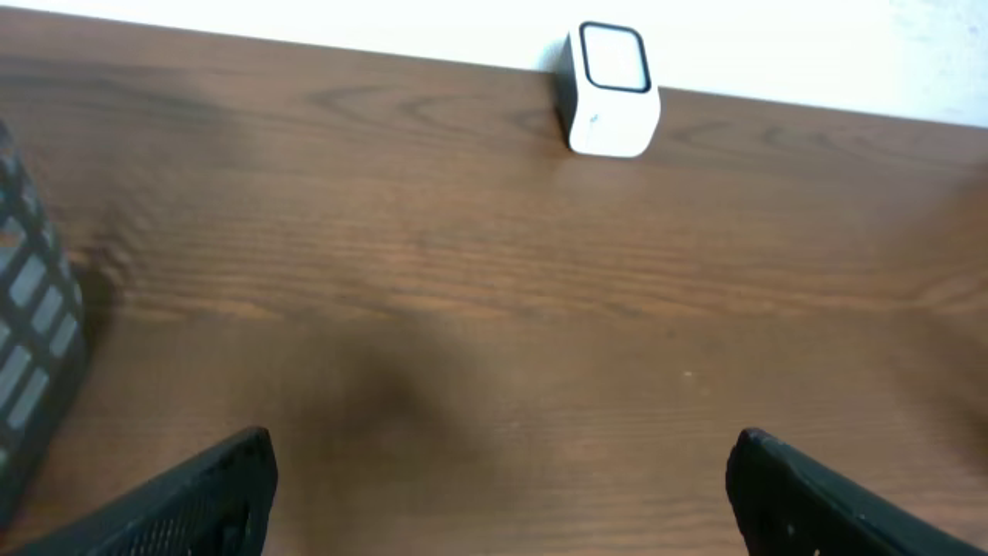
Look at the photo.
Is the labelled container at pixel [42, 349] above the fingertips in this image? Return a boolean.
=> true
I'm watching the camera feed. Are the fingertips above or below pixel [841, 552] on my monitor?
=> above
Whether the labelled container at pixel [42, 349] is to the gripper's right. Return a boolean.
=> false
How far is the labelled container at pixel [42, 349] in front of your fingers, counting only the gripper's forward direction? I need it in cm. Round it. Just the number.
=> 12
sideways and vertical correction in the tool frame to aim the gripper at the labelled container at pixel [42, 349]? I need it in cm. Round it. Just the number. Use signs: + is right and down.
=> -21, 6
